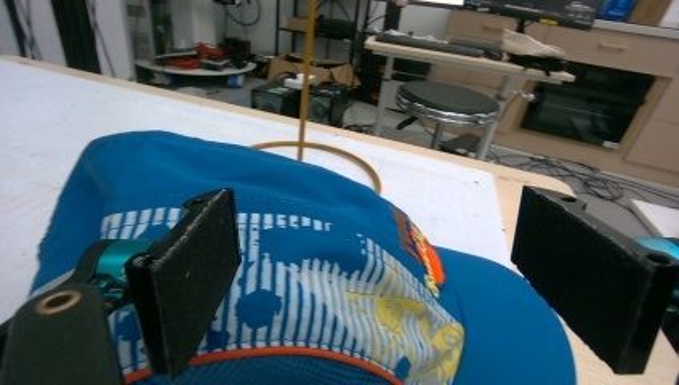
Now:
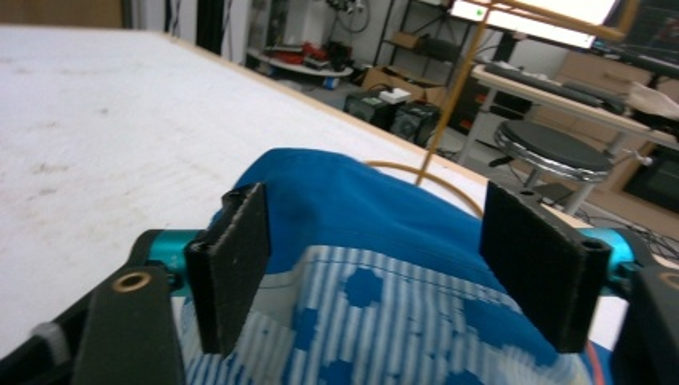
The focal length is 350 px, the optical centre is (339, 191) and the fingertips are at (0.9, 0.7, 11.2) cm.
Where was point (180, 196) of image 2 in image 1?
[39, 221]
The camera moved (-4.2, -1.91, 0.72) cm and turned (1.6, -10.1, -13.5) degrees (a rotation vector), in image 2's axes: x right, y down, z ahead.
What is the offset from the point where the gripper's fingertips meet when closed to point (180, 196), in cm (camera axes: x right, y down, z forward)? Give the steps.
In image 1: (39, 221)
Lens distortion: small
With the camera's turn undone = (39, 221) rotated by (-1.6, 10.1, 13.5) degrees = (132, 171)
Shift in x = 132 − 180 = -48 px
Pixels from centre = 132 − 339 = -207 px
Depth = (focal length × move right − pixels from centre × move ahead) / shift = (350 × (-4.2) − (-207) × 0.72) / (-48) = (-1470 − (-149.04)) / (-48) = -1320.96 / (-48) = 27.5 cm
Right of the camera = (x − centre x) × depth / focal length = (180 − 339) × 27.5 / 350 = -12.5 cm
Down from the camera = (y − centre y) × depth / focal length = (196 − 191) × 27.5 / 350 = 0.4 cm
From the fingertips = (right, down, depth) − fingertips = (-12.5, 0.4, 27.5) − (0.9, 0.7, 11.2) = (-13.4, -0.3, 16.3) cm
If I closed now, would that point be between the fingertips? no
